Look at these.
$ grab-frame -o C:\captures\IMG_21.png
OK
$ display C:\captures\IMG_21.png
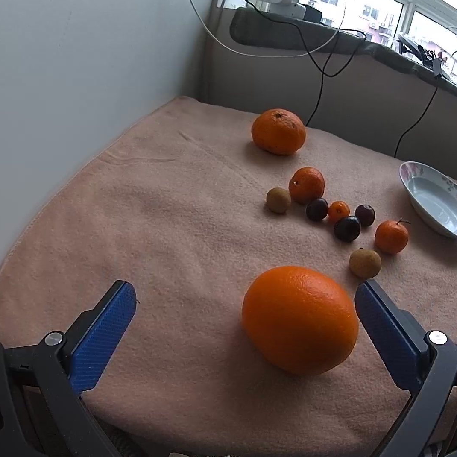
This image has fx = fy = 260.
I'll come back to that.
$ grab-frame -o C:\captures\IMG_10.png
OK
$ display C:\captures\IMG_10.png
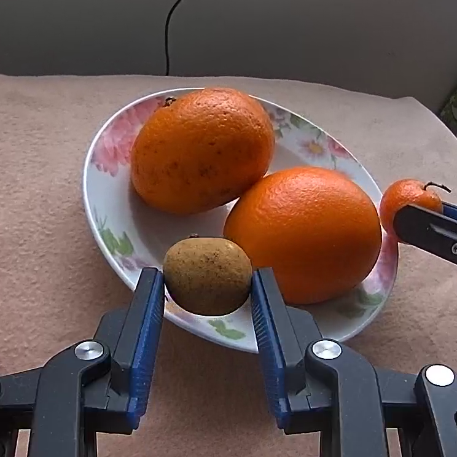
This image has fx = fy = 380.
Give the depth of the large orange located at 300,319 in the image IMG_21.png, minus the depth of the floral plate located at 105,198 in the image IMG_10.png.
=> -4.9 centimeters
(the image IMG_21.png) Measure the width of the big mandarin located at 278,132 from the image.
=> approx. 7.4 centimeters
